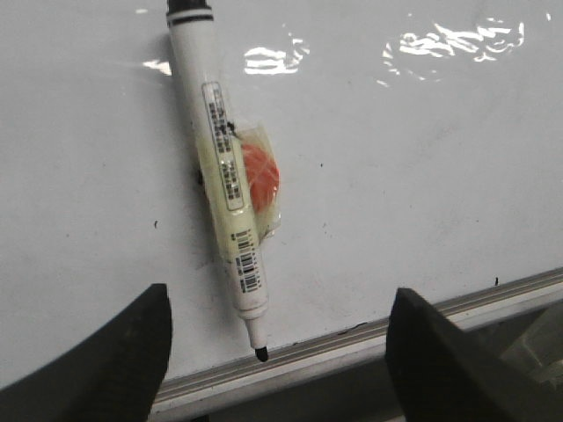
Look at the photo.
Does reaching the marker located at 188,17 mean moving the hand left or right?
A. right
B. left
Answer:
B. left
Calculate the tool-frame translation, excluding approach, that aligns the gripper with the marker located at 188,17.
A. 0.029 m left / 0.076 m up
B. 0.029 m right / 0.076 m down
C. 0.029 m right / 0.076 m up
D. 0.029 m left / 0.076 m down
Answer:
A. 0.029 m left / 0.076 m up
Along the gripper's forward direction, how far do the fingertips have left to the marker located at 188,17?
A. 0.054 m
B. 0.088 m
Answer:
A. 0.054 m
